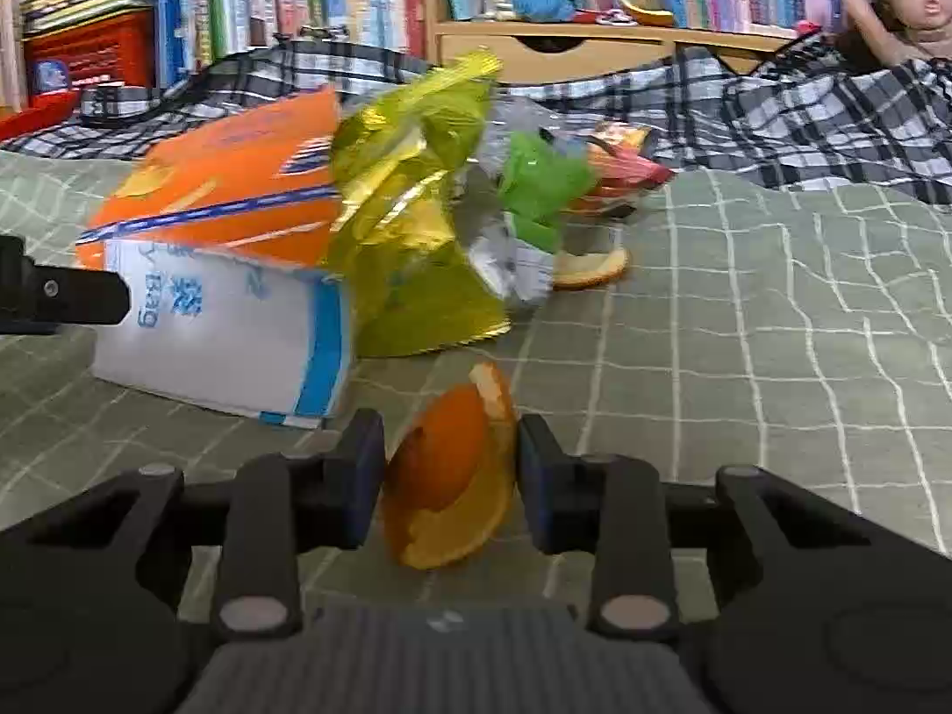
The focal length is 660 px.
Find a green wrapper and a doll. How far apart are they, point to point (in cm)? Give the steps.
Green wrapper: at (534, 189), depth ≈ 25.9 cm
Doll: at (929, 9), depth ≈ 40.7 cm
Difference across the image ≈ 41.5 cm
Depth difference = 40.7 - 25.9 = 14.8 cm
Straight-line distance = √(difference across the image² + depth difference²) = √(41.5² + 14.8²) = 44.1 cm
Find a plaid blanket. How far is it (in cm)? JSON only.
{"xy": [762, 123], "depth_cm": 55.1}
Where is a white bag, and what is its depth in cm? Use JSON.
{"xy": [227, 324], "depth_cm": 22.7}
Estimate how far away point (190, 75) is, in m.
0.74
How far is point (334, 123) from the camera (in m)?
0.26
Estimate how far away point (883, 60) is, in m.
0.47
